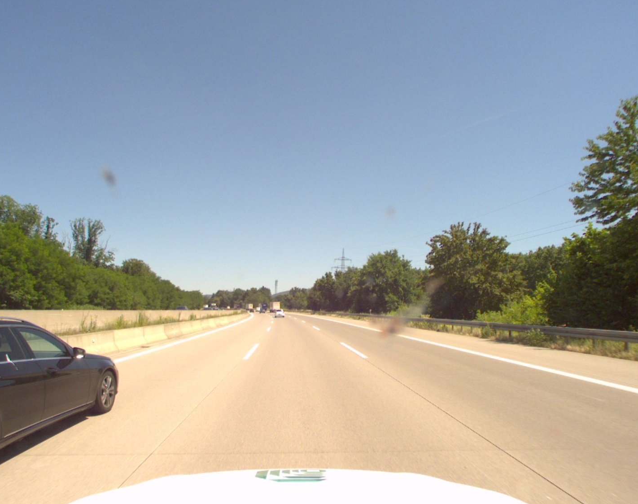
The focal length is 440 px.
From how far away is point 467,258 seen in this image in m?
37.8

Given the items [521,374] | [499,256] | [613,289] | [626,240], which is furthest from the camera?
[499,256]

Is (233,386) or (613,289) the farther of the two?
(613,289)

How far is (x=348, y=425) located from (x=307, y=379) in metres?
3.63

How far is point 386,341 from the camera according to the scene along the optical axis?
755 inches

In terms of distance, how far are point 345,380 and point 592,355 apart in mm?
8435

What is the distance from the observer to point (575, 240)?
70.8ft

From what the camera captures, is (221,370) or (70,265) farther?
(70,265)

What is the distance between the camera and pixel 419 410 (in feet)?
20.5

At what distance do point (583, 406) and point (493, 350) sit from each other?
28.8 ft

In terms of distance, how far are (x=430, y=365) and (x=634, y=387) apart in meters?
4.28

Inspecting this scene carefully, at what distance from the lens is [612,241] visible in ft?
58.5

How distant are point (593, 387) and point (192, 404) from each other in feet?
23.6

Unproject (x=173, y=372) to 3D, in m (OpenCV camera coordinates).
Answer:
(-3.65, 2.95, 10.33)

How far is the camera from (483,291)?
3426 centimetres

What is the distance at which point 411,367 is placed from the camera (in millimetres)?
10780

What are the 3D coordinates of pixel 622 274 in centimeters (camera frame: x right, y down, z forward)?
(1223, 100, 1874)

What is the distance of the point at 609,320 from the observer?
19.1 meters

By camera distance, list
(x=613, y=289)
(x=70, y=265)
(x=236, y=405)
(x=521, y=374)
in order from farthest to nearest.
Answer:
(x=70, y=265), (x=613, y=289), (x=521, y=374), (x=236, y=405)

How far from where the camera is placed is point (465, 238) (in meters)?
36.1

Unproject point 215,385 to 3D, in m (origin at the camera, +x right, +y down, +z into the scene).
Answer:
(-2.11, 2.67, 8.42)

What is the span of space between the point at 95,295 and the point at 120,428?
78.3m

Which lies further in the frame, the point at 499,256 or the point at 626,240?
the point at 499,256
